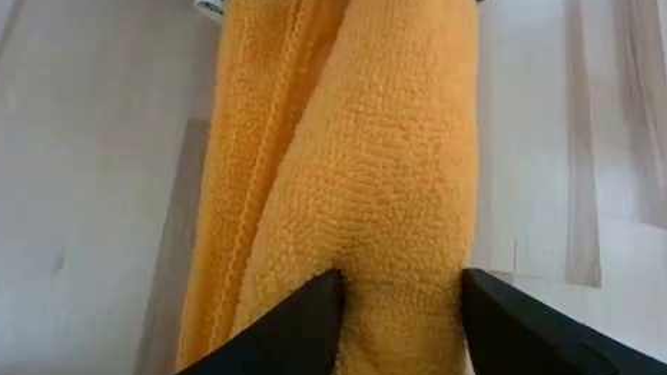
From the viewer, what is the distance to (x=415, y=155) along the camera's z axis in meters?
0.106

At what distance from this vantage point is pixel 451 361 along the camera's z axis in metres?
0.098

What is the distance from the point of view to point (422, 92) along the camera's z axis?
4.36 inches

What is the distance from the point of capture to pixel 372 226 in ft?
0.339

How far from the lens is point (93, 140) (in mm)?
115

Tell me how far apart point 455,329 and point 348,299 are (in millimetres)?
24

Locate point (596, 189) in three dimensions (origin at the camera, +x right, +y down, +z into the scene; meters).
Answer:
(0.084, 0.001, 0.145)

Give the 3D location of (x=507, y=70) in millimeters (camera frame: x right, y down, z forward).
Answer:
(56, -37, 148)

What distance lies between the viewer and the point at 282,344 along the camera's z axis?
6.8 centimetres

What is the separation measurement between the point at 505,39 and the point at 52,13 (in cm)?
13.1

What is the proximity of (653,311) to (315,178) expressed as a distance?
0.381ft

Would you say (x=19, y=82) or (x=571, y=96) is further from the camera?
(x=571, y=96)

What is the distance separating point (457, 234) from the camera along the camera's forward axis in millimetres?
104

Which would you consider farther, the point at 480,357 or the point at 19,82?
the point at 19,82

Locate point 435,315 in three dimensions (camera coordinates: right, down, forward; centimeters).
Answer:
(2.2, 2.8, 9.8)

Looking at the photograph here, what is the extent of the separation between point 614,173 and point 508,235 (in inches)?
1.89

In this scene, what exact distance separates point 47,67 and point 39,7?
0.054 ft

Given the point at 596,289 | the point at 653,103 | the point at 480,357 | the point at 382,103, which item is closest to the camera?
the point at 480,357

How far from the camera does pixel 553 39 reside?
15.7 cm

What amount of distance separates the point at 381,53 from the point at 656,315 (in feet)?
0.385

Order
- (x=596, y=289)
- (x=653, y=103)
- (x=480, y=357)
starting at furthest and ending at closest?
1. (x=653, y=103)
2. (x=596, y=289)
3. (x=480, y=357)

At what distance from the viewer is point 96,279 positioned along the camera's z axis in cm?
10.8

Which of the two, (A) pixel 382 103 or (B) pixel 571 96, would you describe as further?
(B) pixel 571 96
